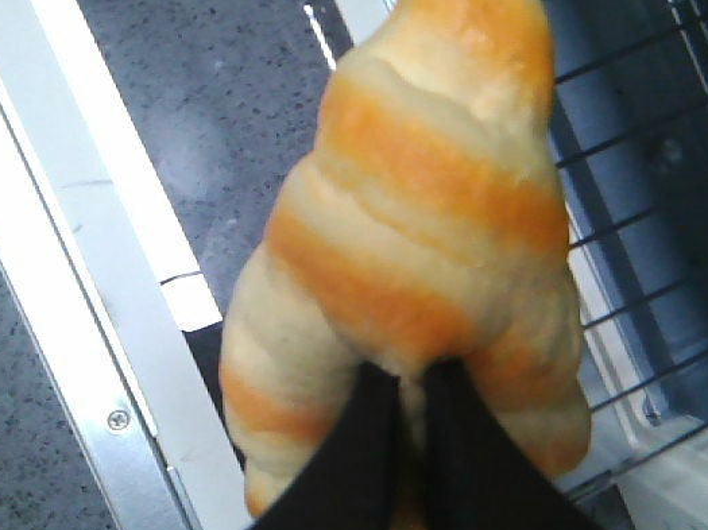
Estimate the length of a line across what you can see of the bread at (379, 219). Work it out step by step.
True size: about 5.3 cm
Edge pixels: (266, 231), (563, 202)
Apparent size = sqrt((563 - 266)^2 + (231 - 202)^2) = 298 px
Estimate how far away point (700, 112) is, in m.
0.26
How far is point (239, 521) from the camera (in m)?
0.21
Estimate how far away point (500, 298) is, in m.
0.11
